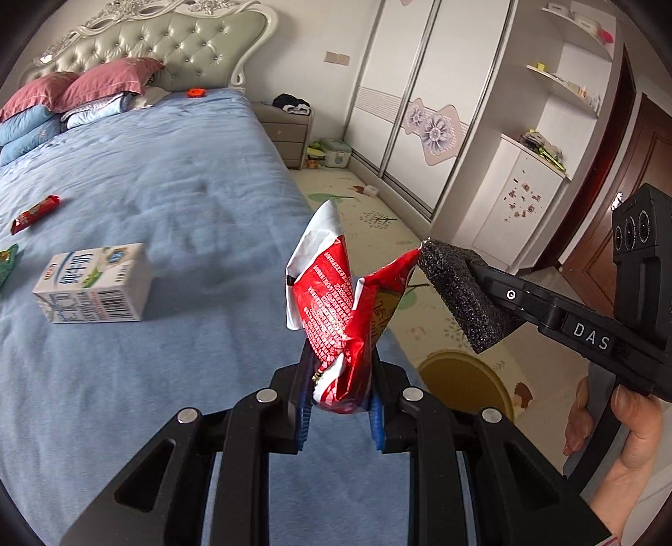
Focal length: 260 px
> What is the distance between the camera and pixel (385, 408)? Roughly is fine.
Close to 74 mm.
> How far from the camera would you say pixel (412, 141) is? Roughly is fine.
Roughly 1388 mm.
> depth from camera for pixel (461, 289)
Roughly is fine.
It's roughly 118 mm from the lens.
> How far away does pixel (240, 190) sit from the point where this was shot? Roughly is fine.
It's about 340 mm away.
